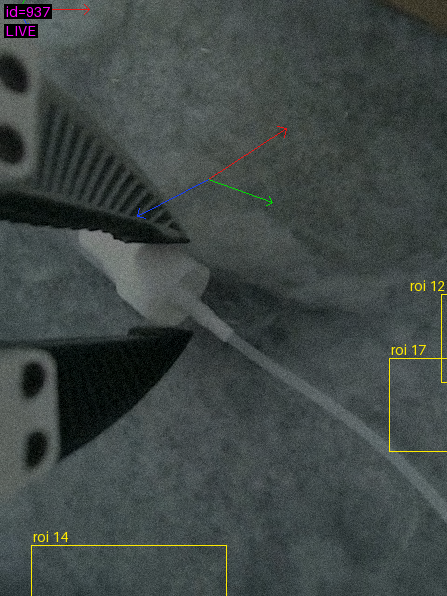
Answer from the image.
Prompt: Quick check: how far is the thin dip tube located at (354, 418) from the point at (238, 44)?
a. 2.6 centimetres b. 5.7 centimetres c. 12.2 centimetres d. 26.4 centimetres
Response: c. 12.2 centimetres

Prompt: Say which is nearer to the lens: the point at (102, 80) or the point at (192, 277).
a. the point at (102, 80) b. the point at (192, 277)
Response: b. the point at (192, 277)

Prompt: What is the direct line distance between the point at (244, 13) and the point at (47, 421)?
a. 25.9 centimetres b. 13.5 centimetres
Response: b. 13.5 centimetres

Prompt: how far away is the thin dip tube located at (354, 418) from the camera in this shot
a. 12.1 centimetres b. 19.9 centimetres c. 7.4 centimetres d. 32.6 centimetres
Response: a. 12.1 centimetres

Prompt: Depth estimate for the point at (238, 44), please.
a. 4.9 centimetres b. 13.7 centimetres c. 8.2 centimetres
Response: b. 13.7 centimetres

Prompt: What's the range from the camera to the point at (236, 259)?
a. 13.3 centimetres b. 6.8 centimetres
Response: a. 13.3 centimetres

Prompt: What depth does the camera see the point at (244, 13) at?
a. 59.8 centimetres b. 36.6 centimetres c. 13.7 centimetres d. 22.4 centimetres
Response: c. 13.7 centimetres

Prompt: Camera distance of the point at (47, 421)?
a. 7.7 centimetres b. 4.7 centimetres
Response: a. 7.7 centimetres

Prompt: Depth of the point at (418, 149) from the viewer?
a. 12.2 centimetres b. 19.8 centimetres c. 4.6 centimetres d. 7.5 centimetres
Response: a. 12.2 centimetres

